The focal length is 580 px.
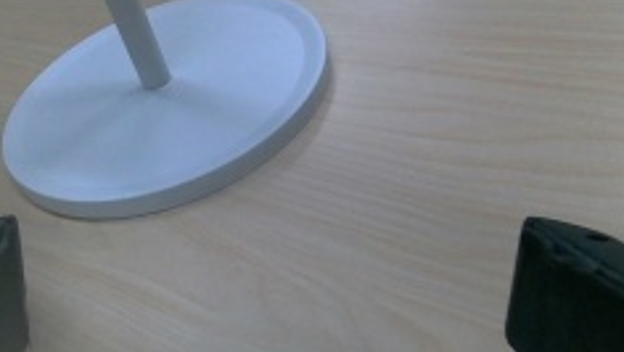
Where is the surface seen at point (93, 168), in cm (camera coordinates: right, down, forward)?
(-11.6, -0.5, 29.2)

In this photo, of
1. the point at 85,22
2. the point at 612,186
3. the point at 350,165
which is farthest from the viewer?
the point at 85,22

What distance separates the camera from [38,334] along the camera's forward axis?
231 mm

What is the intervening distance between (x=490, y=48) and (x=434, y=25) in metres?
0.04

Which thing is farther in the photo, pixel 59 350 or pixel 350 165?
pixel 350 165

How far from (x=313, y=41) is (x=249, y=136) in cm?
8.4

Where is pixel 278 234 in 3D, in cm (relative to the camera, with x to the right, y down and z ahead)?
(-1.5, 2.5, 25.1)

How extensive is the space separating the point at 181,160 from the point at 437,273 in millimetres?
134

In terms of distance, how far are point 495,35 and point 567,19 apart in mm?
35

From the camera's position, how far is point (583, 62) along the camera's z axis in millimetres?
299

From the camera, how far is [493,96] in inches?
11.51

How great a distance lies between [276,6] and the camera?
37.5cm

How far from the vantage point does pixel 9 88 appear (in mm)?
397

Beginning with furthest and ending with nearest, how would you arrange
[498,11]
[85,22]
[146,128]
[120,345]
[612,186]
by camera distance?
[85,22] → [498,11] → [146,128] → [612,186] → [120,345]

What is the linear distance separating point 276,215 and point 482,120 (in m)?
0.10

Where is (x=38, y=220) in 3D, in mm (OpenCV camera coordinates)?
(-145, 24, 285)

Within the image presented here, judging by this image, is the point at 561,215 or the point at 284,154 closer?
the point at 561,215

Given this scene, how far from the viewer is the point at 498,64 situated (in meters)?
0.31

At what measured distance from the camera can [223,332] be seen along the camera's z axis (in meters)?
0.22

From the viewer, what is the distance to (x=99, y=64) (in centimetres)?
37.1

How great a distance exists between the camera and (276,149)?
289mm

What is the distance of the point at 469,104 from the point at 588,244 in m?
0.21

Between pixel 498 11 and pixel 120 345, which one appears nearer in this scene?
pixel 120 345
